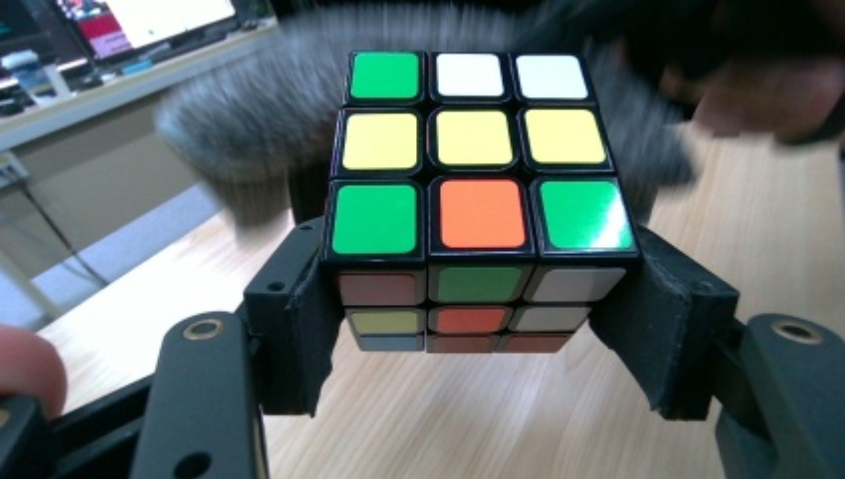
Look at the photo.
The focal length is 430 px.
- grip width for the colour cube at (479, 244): 2.3 inches.
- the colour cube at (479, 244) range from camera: 3.1 inches.
